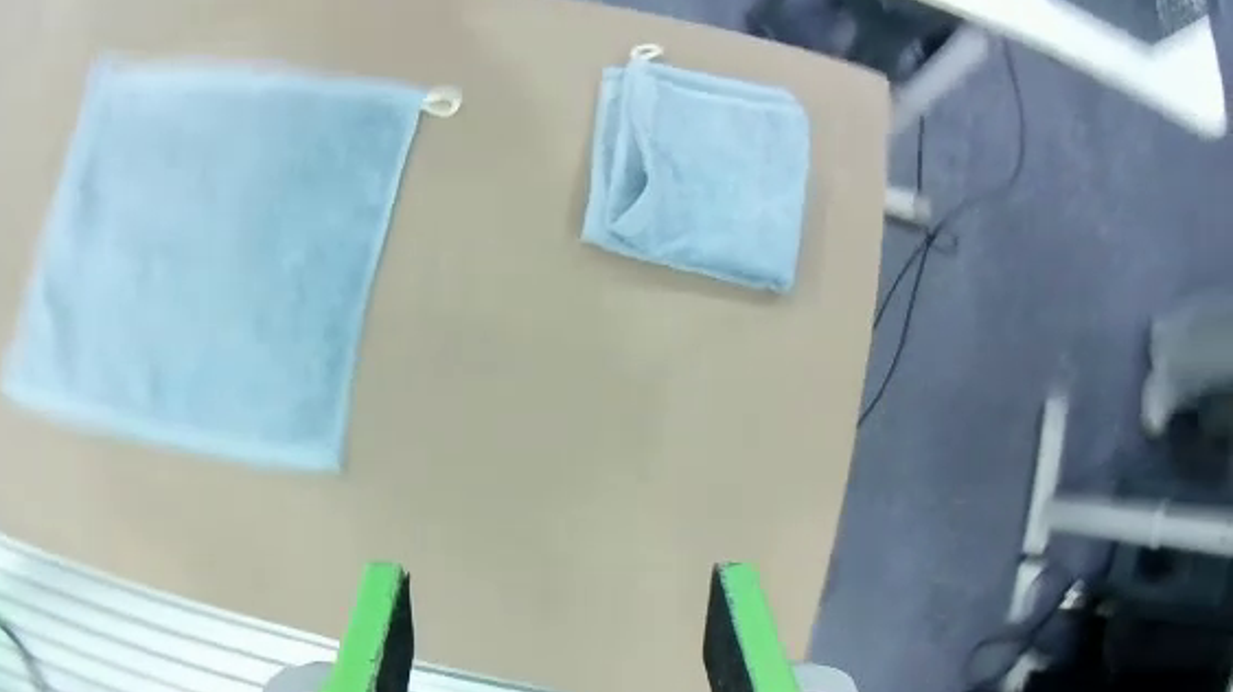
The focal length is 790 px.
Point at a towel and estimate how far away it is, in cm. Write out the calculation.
Pixel: (699, 158)
Edge pixels: (594, 157), (805, 188)
Size in pixels = sqrt((805 - 594)**2 + (188 - 157)**2) = 213 px
Physical size ~ 18.1 cm
Depth = focal length * physical size / size in pixels = 790 * 18.1 / 213 = 67.1 cm
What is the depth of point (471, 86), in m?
0.656
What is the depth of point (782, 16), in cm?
153.5
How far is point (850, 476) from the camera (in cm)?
153.3
